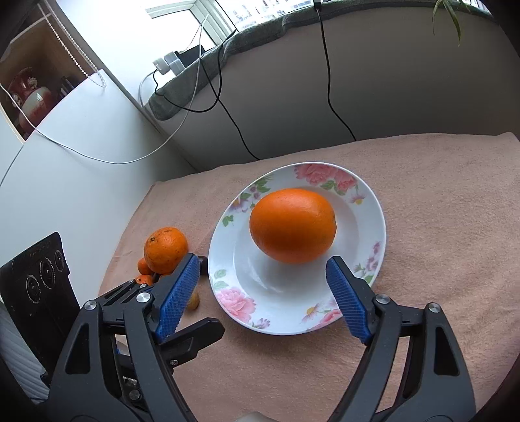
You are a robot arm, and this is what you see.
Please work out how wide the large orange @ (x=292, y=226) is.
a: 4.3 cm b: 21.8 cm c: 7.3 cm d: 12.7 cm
c: 7.3 cm
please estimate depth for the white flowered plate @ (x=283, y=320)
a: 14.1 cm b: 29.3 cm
a: 14.1 cm
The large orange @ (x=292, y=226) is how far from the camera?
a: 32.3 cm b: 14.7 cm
b: 14.7 cm
